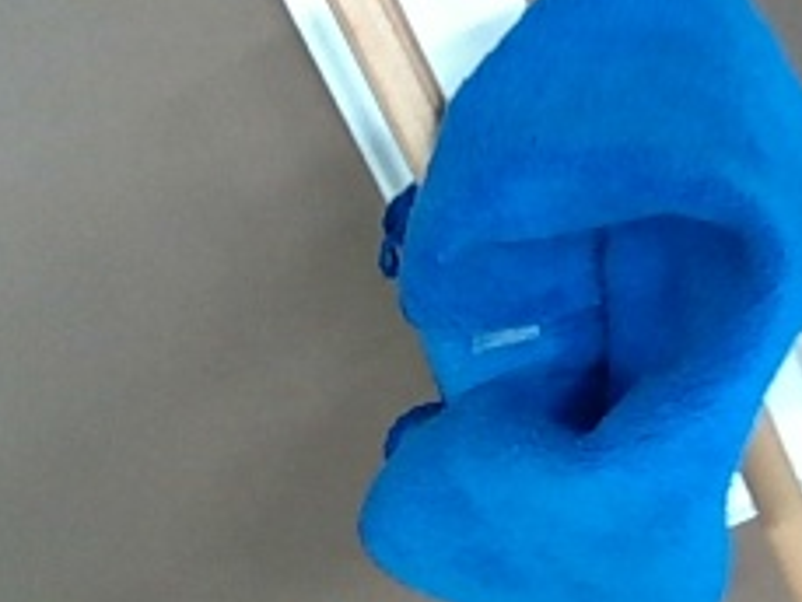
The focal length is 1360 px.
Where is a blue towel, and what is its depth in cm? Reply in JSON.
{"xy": [635, 218], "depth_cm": 27.5}
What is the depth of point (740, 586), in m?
0.491
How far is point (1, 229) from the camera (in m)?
0.452
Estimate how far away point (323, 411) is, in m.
0.471
